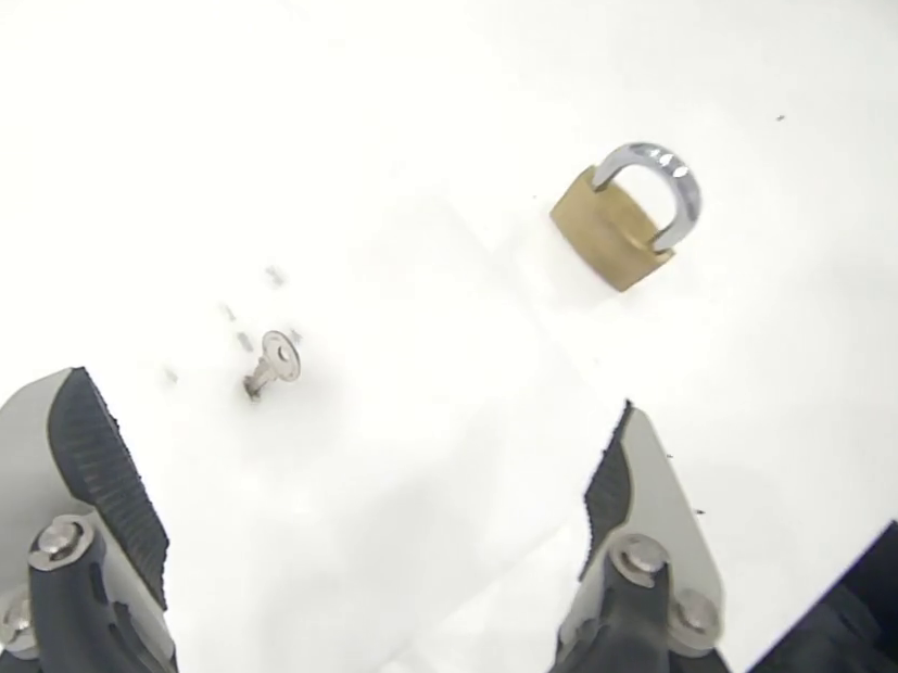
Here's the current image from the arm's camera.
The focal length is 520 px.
Q1. Suppose the image is mirrored across its vertical midline. Is the brass padlock then right or left of centre?
A1. Left

Q2. Shove the small silver key at [277, 364] away from the brass padlock: does it go right or left in this picture?
A2. Left

